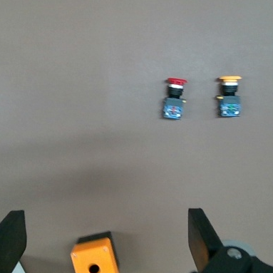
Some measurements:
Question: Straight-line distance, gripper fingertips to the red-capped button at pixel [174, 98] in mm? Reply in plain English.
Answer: Right now, the red-capped button at pixel [174, 98] is 387 mm from the gripper tips.

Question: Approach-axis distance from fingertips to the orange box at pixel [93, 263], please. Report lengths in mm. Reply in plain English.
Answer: Looking down the gripper's axis, the fingertips are behind the orange box at pixel [93, 263] by 317 mm.

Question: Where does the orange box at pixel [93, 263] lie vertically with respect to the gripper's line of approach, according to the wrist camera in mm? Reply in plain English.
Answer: The up/down offset of the orange box at pixel [93, 263] from the tool axis, in the tool frame, is 257 mm down.

